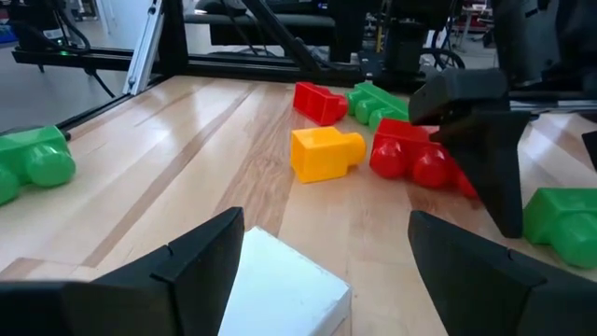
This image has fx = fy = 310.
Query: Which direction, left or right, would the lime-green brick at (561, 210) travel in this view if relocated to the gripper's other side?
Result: left
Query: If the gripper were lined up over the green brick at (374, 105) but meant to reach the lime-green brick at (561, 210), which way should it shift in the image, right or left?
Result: right
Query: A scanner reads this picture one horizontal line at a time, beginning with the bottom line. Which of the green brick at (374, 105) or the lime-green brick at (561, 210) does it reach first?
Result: the lime-green brick
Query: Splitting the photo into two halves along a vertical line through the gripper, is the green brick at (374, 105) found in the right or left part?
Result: right
